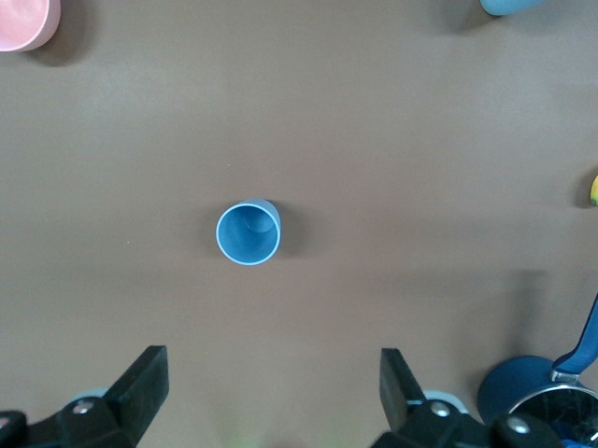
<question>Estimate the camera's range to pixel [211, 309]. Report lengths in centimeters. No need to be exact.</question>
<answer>That's 58 cm.</answer>
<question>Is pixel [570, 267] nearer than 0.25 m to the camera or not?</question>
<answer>no</answer>
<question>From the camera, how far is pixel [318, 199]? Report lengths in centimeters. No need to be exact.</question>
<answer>54 cm or so.</answer>
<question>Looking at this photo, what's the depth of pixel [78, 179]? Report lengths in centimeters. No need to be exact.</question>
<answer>Looks like 54 cm.</answer>
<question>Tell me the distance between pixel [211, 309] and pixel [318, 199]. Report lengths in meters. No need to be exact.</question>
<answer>It comes to 0.25 m.</answer>
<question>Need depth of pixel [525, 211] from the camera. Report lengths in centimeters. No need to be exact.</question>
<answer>53 cm.</answer>
